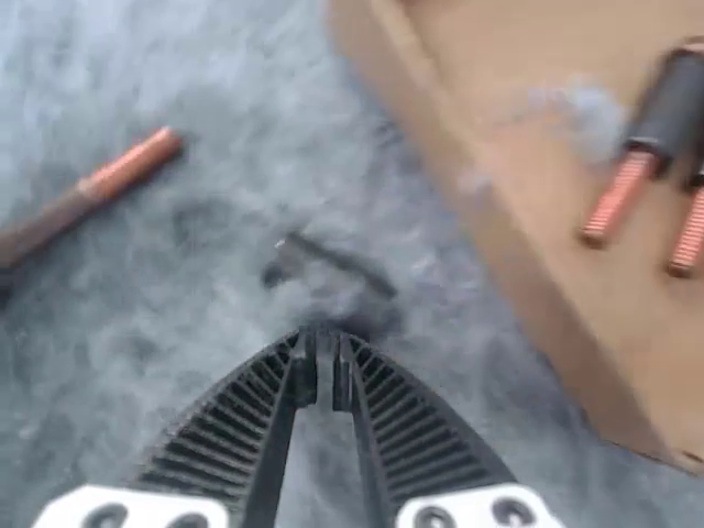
Q: How far does the point at 75,304 lie from the point of view of this shot (millimetres)?
A: 135 millimetres.
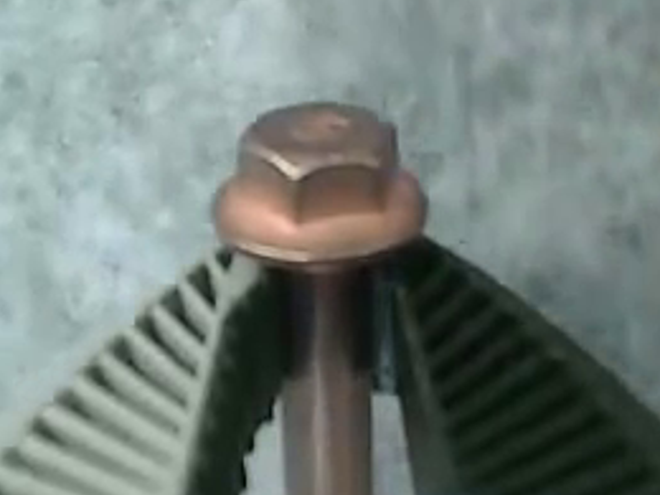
Q: How far does the point at 508,293 lie from the point of view of this shot (millimetres)?
A: 111 millimetres.
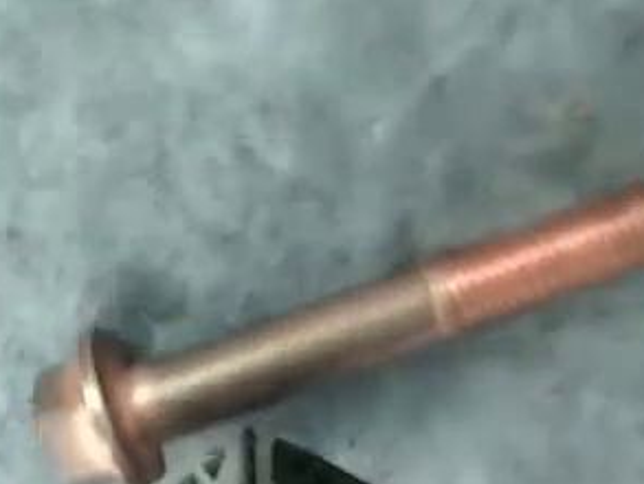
Q: How far does the point at 332,5 lie from the point of view of this shot (millimetres)?
A: 115 millimetres.
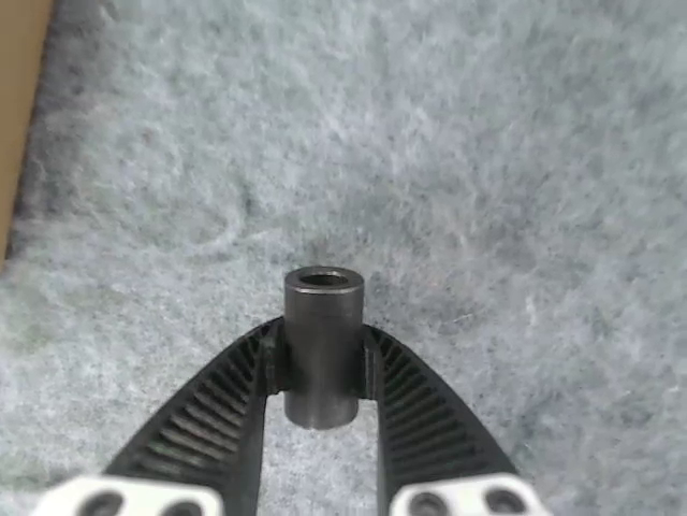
Q: How far does the point at 463,405 lie from the point of view of this shot (millimetres)?
A: 95 millimetres.
